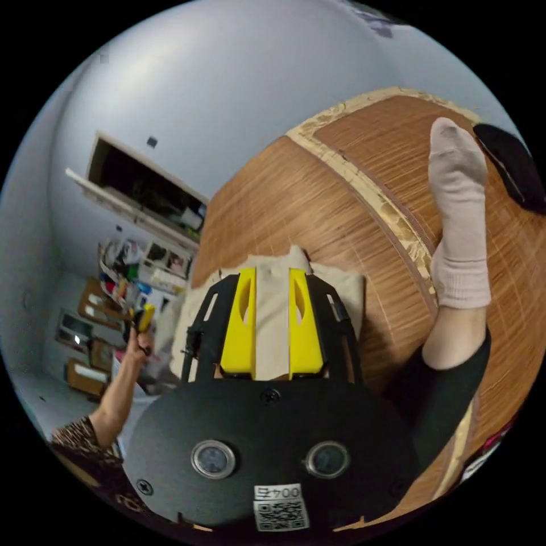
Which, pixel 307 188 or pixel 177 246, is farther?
pixel 177 246

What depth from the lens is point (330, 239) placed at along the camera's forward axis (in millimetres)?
319

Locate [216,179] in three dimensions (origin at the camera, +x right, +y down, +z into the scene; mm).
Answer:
(-613, -1034, 1427)

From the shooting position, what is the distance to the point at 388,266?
226mm

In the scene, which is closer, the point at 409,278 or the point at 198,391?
the point at 198,391

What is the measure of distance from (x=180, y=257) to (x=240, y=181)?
2.03 meters

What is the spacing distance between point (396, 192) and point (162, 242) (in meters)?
2.74

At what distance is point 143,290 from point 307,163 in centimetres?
267.3

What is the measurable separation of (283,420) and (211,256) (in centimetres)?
69.3

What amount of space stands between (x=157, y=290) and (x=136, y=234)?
0.96 m

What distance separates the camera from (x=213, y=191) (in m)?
1.56

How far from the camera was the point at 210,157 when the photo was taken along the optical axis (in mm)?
1212

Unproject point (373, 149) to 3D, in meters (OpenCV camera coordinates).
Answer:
(0.288, -0.368, 0.314)

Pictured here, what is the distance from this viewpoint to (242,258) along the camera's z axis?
500 millimetres

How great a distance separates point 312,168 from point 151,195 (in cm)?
314.9

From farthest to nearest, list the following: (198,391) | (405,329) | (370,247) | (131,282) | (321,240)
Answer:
(131,282)
(321,240)
(370,247)
(405,329)
(198,391)

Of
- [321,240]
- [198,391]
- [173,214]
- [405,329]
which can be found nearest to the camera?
[198,391]

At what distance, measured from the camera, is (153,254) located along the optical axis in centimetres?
199.1

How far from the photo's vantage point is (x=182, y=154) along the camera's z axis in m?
1.12

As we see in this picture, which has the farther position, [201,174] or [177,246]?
[177,246]

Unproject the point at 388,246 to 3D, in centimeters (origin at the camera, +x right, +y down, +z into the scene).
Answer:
(20.1, -5.5, 23.5)

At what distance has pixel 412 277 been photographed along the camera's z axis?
7.68 inches

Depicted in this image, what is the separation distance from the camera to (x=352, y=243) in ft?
0.93
